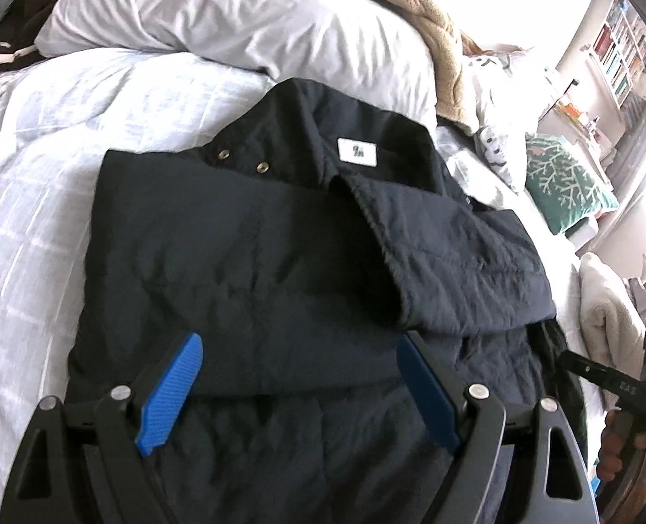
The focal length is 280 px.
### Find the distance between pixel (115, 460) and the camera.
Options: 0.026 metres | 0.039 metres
0.039 metres

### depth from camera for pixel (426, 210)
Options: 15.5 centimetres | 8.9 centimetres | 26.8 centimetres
26.8 centimetres

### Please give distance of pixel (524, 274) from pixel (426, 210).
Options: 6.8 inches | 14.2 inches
6.8 inches

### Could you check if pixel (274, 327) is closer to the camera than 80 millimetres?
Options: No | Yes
No

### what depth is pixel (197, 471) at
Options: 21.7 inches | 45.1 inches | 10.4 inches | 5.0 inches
5.0 inches

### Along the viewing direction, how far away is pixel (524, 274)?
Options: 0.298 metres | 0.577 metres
0.298 metres

